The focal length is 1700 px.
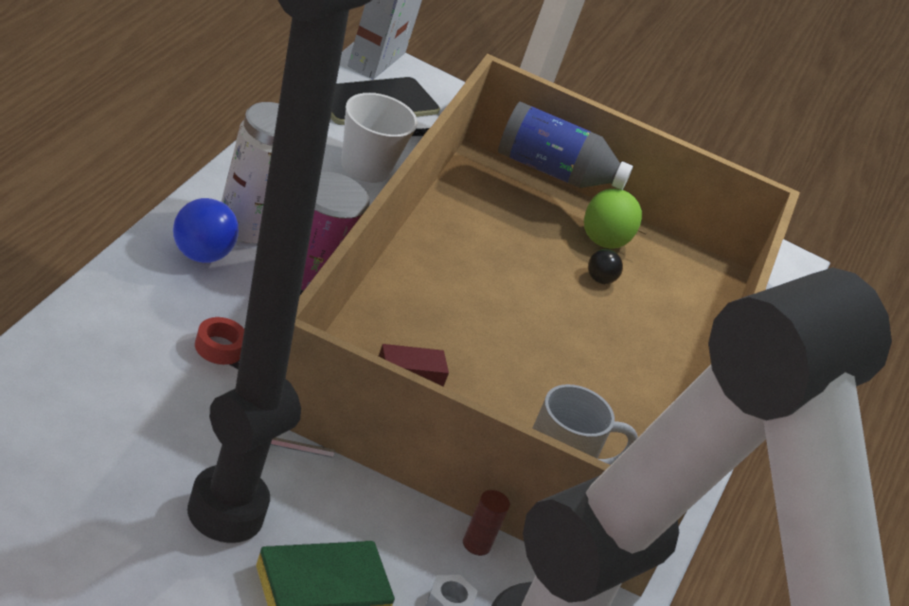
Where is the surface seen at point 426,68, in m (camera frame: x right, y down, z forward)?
(-0.036, -0.301, 2.189)

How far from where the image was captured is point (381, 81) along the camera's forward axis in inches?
83.32

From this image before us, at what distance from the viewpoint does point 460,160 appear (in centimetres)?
203.9

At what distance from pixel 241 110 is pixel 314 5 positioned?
77.49 inches

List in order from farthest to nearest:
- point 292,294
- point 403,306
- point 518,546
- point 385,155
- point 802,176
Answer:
point 802,176, point 385,155, point 403,306, point 518,546, point 292,294

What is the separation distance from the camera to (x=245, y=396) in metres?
1.394

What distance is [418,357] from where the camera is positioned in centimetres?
169.1

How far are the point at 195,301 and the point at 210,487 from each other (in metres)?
0.292

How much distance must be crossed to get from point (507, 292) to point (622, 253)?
190mm

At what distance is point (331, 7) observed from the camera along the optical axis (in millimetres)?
1188

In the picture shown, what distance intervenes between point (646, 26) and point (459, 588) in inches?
99.90

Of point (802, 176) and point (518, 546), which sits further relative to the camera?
point (802, 176)

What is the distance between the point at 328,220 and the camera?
170.7cm

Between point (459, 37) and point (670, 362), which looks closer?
point (670, 362)

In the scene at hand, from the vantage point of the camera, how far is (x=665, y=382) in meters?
1.823

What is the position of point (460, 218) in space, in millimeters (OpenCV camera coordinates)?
(7, -97, 1947)

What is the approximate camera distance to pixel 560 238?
1974 mm
